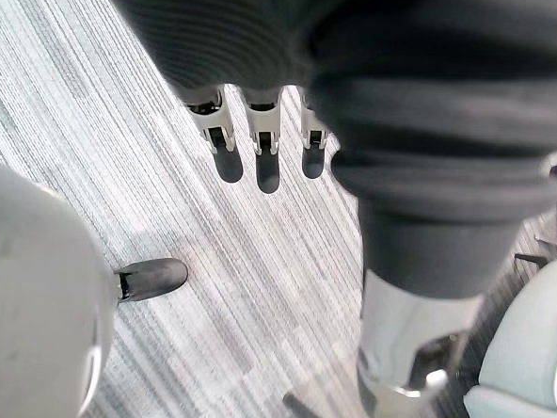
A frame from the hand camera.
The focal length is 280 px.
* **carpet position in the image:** (x=260, y=290)
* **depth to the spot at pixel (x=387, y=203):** 58 mm
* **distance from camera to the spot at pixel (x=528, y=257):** 1022 mm
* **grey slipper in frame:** No
